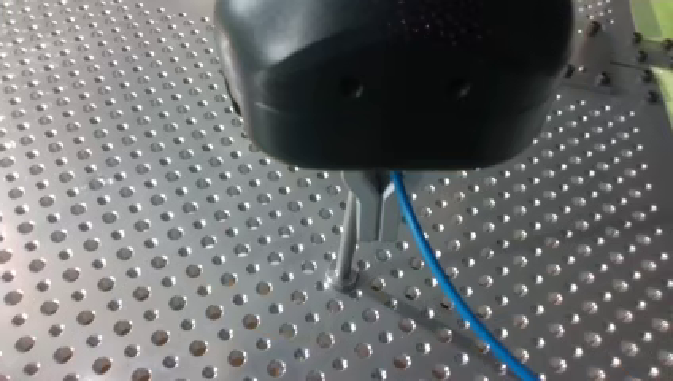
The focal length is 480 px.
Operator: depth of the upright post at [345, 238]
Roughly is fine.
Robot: 0.24 metres
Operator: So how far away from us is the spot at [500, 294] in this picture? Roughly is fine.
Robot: 0.28 metres
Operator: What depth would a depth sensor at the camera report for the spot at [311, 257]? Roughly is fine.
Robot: 0.28 metres
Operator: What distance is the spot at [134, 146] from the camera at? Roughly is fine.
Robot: 0.32 metres
